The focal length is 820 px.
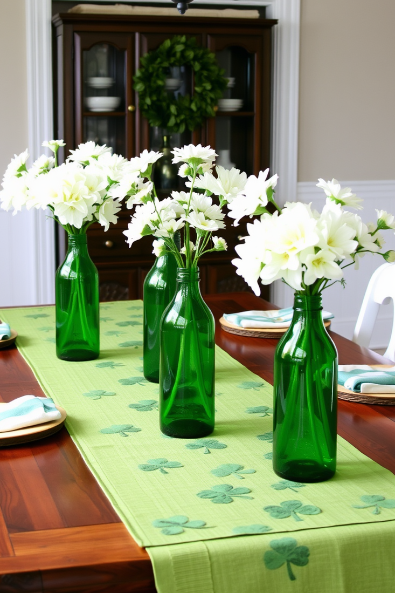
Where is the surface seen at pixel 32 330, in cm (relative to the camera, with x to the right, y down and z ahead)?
(-45, 9, 221)

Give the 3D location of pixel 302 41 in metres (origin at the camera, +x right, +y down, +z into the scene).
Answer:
(0.58, -1.41, 4.52)

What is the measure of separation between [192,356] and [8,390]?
471 mm

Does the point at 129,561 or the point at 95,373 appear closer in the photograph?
the point at 129,561

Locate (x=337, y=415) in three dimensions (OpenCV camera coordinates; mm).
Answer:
(244, 206, 1445)

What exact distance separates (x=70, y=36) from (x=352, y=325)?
235cm

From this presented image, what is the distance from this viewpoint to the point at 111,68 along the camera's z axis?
405cm

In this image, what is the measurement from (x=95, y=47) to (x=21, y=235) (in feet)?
3.40

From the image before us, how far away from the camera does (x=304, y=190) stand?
4.68 metres

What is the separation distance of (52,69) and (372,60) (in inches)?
72.3

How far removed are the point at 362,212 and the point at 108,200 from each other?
323 cm

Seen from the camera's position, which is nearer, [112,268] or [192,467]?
[192,467]

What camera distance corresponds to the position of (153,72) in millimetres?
4011

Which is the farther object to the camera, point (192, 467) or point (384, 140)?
point (384, 140)

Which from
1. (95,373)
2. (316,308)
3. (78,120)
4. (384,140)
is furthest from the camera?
(384,140)

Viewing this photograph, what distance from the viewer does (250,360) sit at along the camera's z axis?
6.33ft

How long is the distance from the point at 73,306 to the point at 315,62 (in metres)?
3.20

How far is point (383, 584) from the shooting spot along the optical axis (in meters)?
1.07

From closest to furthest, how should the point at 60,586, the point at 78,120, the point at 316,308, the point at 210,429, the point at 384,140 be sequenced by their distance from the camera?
the point at 60,586 → the point at 316,308 → the point at 210,429 → the point at 78,120 → the point at 384,140

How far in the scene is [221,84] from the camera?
163 inches

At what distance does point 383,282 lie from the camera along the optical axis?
2441 mm

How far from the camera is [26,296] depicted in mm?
4324

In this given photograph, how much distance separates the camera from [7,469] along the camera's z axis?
1.28 meters
